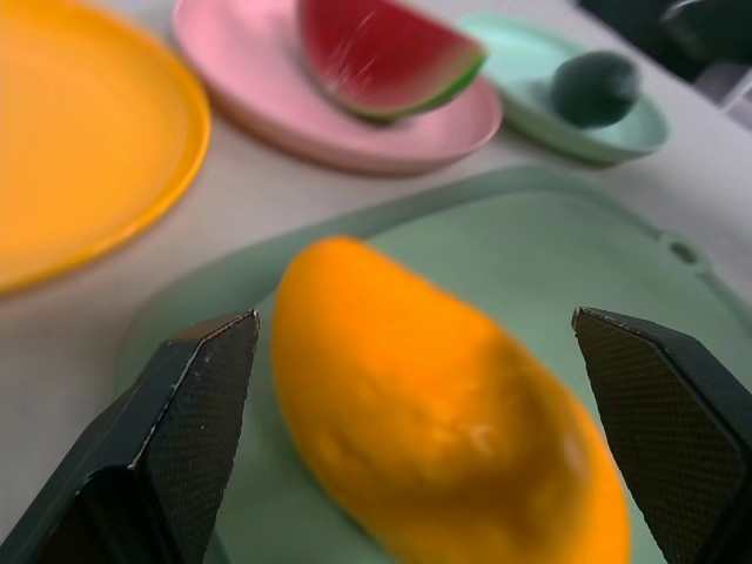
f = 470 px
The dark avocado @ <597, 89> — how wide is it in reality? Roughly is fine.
It's about 6 centimeters across.
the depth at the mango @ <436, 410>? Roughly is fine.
About 10 centimeters from the camera.
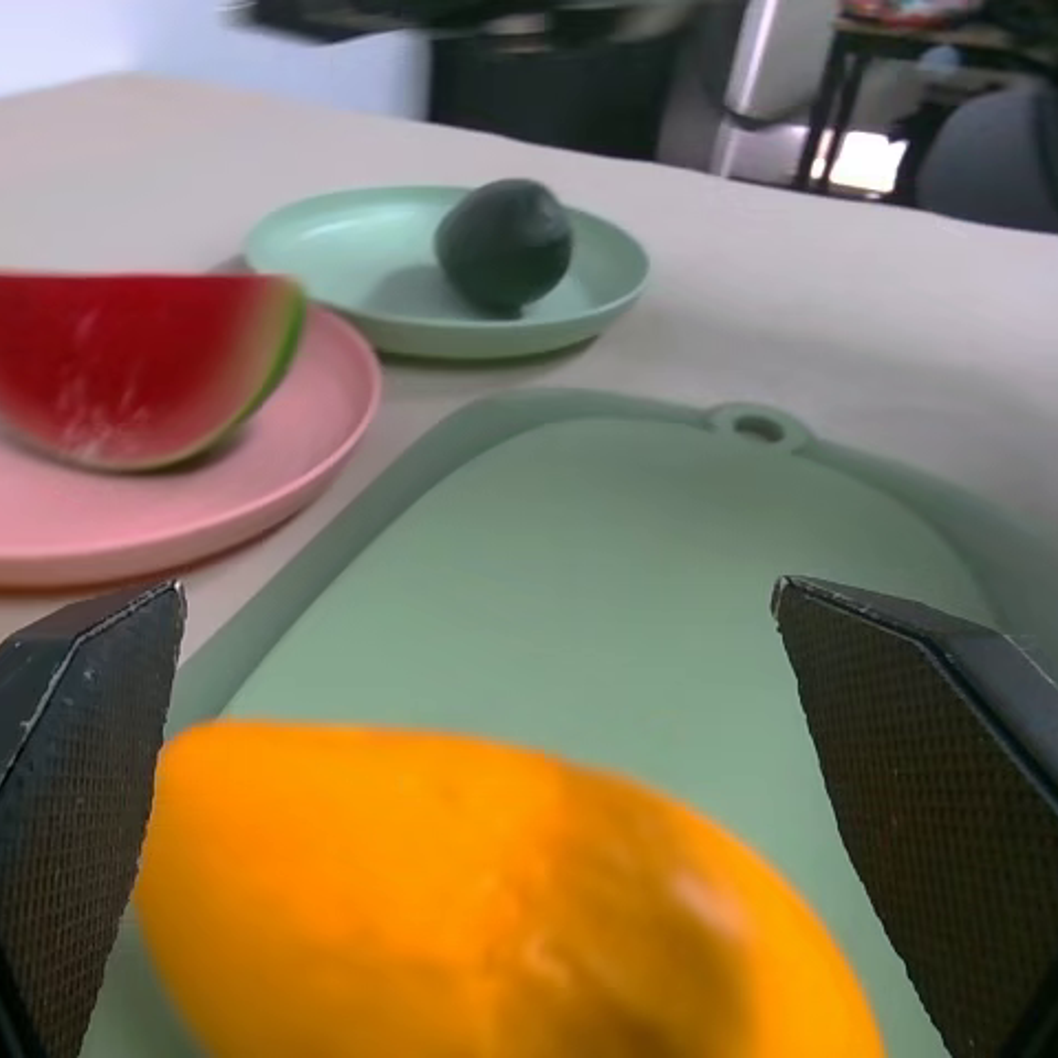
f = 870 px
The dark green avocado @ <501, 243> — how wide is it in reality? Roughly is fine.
It's about 6 centimeters across.
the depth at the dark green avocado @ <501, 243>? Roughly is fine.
About 38 centimeters from the camera.
